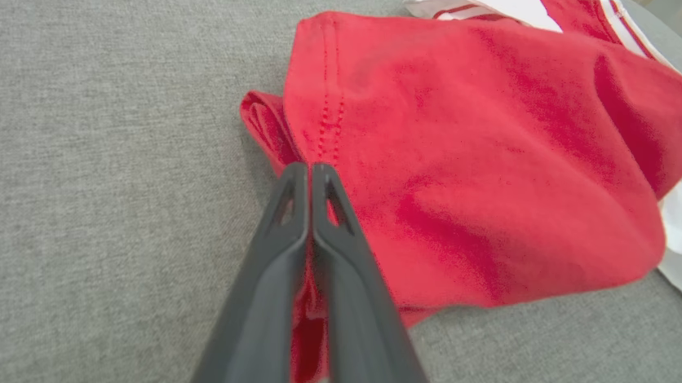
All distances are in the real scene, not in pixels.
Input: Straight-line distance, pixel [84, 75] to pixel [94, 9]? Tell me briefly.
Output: I'd say 0.044 meters.
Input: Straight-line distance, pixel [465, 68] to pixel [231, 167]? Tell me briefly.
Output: I'd say 0.090 meters.
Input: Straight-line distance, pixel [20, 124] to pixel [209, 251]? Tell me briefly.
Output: I'd say 0.080 meters.
